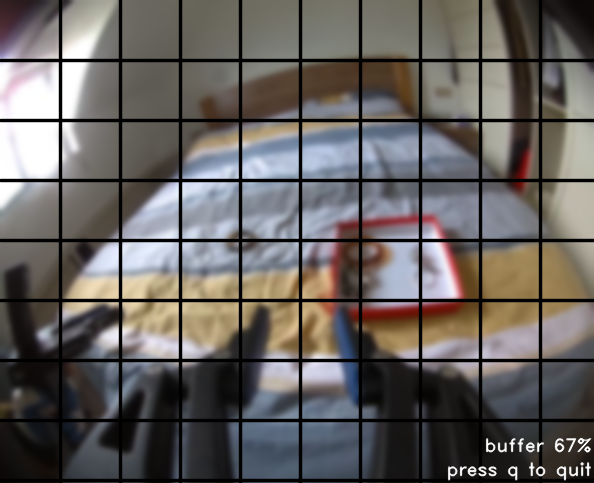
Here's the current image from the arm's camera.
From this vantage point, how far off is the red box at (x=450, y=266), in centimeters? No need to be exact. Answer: 33cm
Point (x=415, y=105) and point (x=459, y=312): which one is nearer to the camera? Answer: Point (x=459, y=312)
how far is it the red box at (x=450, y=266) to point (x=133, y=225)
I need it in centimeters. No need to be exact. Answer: 122cm
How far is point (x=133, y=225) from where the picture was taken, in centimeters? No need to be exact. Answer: 89cm
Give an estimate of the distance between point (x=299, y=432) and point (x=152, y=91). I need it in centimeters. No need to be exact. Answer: 271cm
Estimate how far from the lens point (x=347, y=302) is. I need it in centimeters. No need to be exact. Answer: 37cm
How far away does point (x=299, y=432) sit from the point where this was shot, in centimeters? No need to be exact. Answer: 22cm
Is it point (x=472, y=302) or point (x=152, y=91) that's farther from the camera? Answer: Point (x=152, y=91)
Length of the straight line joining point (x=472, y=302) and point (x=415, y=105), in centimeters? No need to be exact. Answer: 196cm
